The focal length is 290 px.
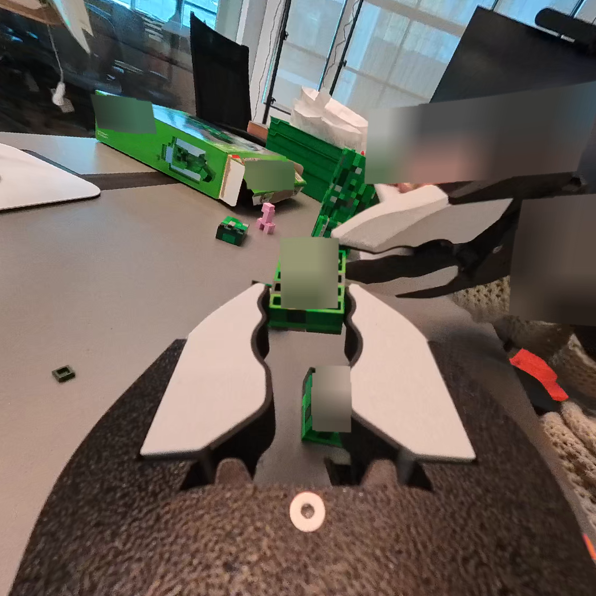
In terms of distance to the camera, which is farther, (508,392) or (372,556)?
(508,392)

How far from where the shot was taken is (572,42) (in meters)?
2.05

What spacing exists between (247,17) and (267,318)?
4707 mm

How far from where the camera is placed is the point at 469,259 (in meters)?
0.18

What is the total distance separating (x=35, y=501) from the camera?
12.0cm

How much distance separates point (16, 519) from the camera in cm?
11.4

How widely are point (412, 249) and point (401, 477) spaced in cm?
14.4

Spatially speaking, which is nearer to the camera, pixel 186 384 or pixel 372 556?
pixel 372 556

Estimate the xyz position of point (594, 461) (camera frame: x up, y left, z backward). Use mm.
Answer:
(-133, -241, -226)

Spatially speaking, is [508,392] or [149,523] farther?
[508,392]

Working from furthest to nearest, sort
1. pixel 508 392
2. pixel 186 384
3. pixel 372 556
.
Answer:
pixel 508 392
pixel 186 384
pixel 372 556

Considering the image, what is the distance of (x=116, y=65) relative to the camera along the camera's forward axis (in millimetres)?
2967

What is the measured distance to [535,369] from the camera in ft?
3.85

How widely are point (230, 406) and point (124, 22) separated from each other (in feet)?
14.80

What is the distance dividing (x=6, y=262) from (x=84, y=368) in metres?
0.12

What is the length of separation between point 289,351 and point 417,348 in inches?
6.63

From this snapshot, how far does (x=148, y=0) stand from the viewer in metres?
4.11

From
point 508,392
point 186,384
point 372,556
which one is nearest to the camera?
point 372,556

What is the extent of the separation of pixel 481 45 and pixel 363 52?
6.055ft

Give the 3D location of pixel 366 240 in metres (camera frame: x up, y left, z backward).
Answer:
(0.028, -0.034, -0.143)

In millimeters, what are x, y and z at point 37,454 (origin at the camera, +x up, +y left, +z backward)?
(-72, 118, -134)

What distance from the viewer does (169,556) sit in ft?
0.14

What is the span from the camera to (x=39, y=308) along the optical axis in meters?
0.20
